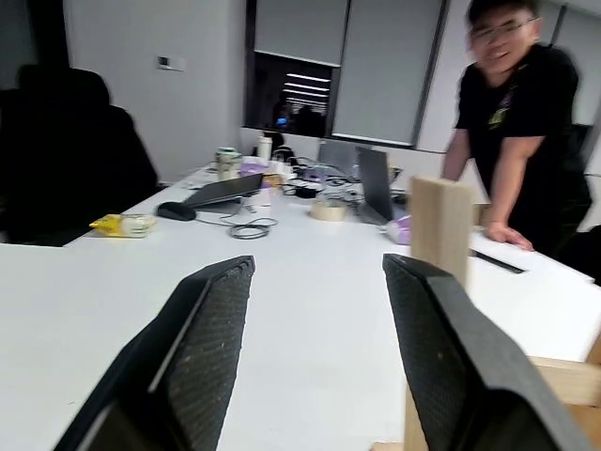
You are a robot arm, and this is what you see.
how far away is the surface at (230, 349) from the camera in this shot
a. 4.1 centimetres b. 15.5 centimetres c. 8.0 centimetres
c.
how far away is the surface at (503, 194) from the camera in this shot
a. 52.3 centimetres b. 93.8 centimetres
b.
how far away is the surface at (267, 235) from the camera in this shot
a. 343.2 centimetres b. 118.4 centimetres c. 201.6 centimetres d. 69.5 centimetres
d.
how far away is the surface at (187, 317) from the camera in this shot
a. 6.1 centimetres b. 10.1 centimetres
a.
how far away is the surface at (15, 258) from the camera in this shot
a. 45.0 centimetres b. 21.2 centimetres c. 10.0 centimetres d. 4.7 centimetres
a.
how far away is the surface at (219, 160) from the camera in this shot
a. 106.2 centimetres b. 218.3 centimetres
a.
What's the camera depth reading for the surface at (489, 249)?
a. 142.6 centimetres b. 249.0 centimetres c. 81.6 centimetres d. 434.8 centimetres
c.
